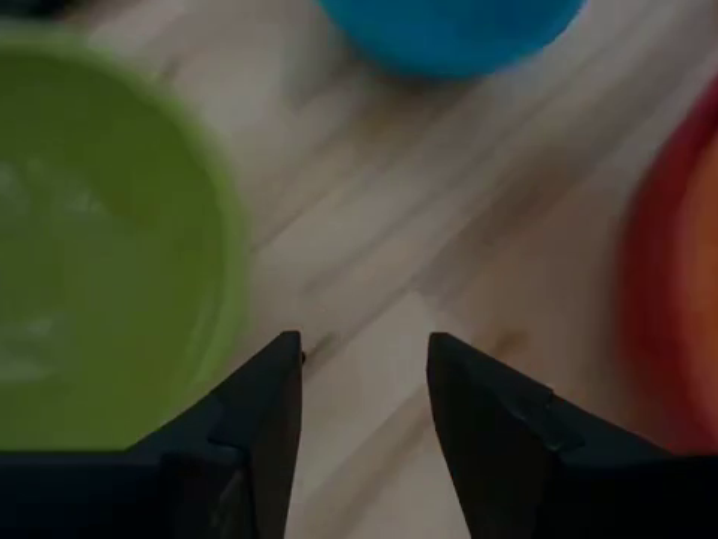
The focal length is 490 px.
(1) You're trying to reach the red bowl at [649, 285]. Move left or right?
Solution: I'd say right.
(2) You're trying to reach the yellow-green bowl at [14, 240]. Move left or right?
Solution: I'd say left.
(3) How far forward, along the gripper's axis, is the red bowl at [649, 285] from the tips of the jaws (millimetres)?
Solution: 75 mm more.
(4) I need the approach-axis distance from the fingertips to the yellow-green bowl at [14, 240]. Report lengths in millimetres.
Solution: The yellow-green bowl at [14, 240]: 136 mm.
